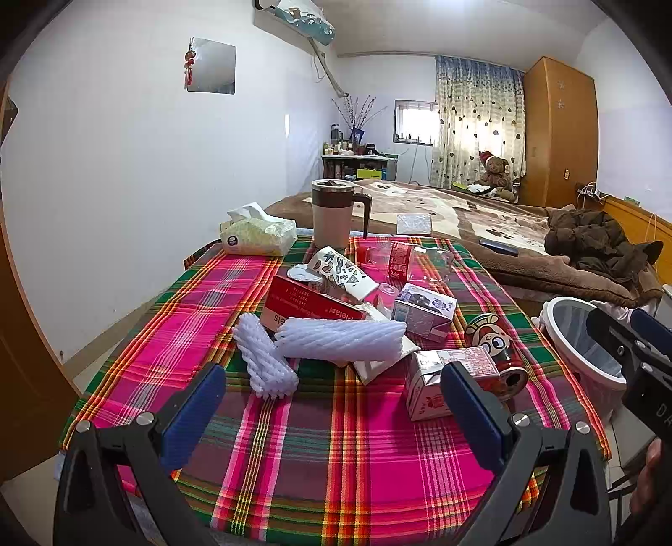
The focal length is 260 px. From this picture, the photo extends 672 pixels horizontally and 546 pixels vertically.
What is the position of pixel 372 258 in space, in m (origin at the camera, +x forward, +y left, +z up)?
(0.476, -0.075, 0.060)

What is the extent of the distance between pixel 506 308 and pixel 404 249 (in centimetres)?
18.7

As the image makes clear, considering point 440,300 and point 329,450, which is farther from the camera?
point 440,300

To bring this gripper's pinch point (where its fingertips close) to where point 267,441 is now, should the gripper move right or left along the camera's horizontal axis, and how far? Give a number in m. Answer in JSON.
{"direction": "left", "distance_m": 0.050}

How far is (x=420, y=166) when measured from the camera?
2465 millimetres

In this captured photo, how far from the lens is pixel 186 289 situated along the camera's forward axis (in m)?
0.376

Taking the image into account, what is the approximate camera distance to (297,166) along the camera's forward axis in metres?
2.073

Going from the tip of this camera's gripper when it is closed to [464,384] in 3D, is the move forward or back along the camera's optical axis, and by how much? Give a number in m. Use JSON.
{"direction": "back", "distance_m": 0.043}

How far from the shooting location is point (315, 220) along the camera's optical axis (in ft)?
1.642

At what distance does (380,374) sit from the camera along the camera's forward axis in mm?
240

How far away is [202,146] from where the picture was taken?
3.801ft

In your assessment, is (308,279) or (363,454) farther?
(308,279)

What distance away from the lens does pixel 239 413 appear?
19.6 centimetres

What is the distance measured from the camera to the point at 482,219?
3.688 ft

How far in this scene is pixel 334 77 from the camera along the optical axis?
211.9 centimetres

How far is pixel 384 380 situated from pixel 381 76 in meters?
3.128

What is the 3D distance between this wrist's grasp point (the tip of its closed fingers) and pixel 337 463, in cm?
9.7

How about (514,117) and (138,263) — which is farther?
(514,117)

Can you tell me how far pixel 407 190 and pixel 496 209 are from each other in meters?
0.627

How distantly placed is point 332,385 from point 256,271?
263 mm

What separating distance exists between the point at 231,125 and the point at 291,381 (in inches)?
65.08

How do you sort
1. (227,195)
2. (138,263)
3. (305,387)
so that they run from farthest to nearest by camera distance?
(227,195) > (138,263) > (305,387)

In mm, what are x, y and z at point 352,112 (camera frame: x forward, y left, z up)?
(2416, -233, 2011)

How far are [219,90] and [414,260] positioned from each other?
5.121 feet

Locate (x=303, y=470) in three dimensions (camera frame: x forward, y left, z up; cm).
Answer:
(15.4, 2.1, -13.0)

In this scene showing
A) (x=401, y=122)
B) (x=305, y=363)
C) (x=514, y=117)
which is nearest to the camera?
(x=305, y=363)

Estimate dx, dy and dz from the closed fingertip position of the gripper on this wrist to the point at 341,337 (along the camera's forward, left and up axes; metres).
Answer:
(0.082, -0.008, -0.003)
